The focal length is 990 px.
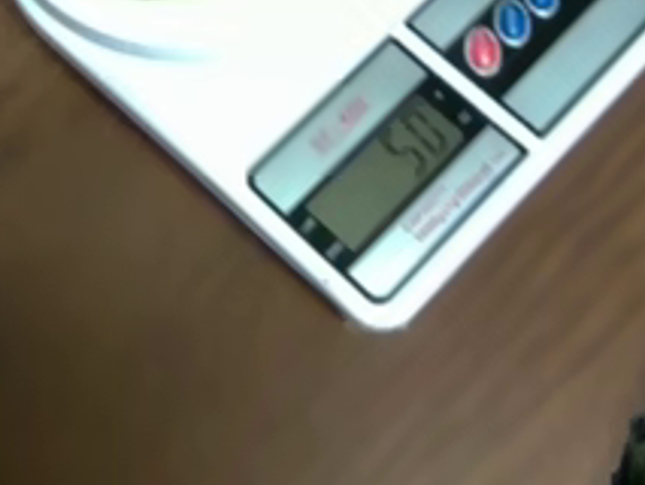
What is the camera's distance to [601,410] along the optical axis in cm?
29.7

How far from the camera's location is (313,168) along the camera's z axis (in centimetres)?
29.8

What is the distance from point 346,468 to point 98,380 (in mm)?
76

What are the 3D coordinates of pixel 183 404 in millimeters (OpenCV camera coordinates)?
(-42, 47, 291)

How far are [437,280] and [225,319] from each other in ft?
0.207

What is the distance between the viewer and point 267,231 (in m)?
0.291

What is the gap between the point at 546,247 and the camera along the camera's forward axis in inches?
12.34

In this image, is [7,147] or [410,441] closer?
[410,441]

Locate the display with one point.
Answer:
(398, 165)

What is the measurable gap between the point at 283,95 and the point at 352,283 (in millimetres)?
61

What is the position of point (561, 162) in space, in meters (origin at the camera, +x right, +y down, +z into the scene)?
(0.073, -0.026, 0.323)

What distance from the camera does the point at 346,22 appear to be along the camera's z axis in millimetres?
312

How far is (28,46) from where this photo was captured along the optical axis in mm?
330

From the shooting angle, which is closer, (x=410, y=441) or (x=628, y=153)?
(x=410, y=441)

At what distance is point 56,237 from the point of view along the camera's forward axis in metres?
0.307

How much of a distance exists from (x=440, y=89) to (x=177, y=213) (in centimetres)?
9.0

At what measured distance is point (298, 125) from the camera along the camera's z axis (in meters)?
0.301
